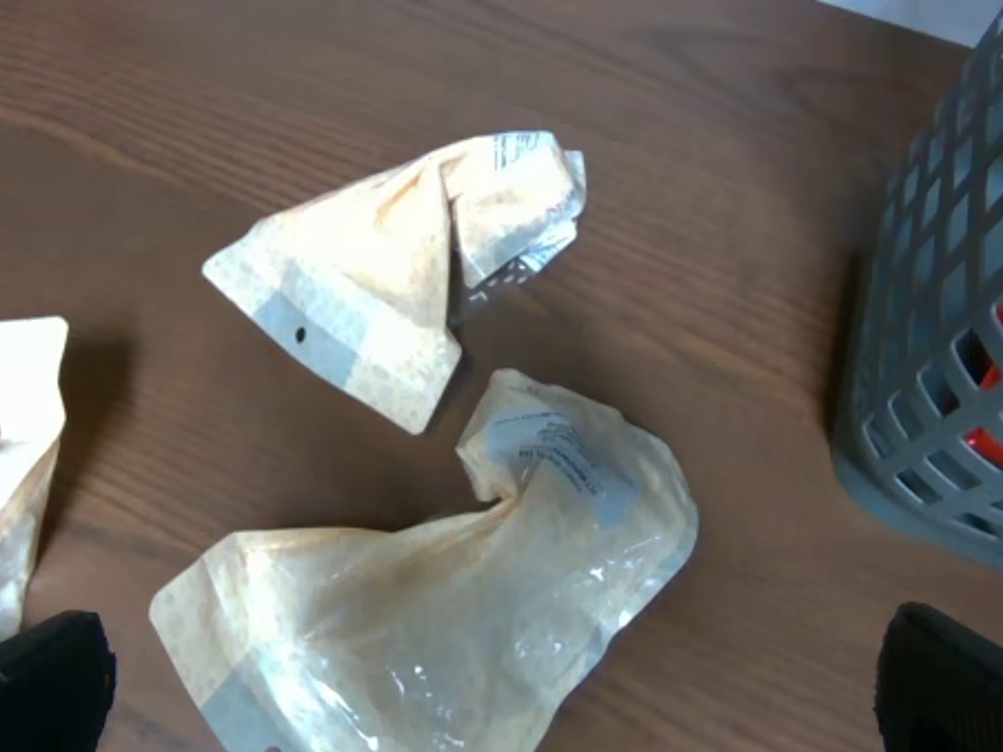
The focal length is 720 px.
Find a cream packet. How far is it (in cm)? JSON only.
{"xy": [385, 655], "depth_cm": 26.0}
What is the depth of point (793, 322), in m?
0.392
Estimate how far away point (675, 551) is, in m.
0.300
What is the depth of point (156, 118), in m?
0.421
